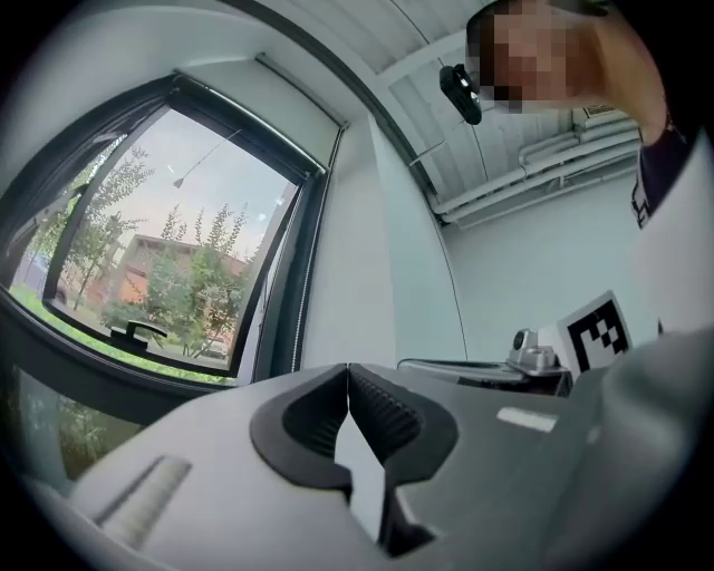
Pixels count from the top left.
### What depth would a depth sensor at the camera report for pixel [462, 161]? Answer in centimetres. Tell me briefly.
It's 126.6 cm away.

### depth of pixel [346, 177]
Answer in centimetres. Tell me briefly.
Around 52.9 cm.

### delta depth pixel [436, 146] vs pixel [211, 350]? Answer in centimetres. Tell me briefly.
Looks like 72.3 cm.

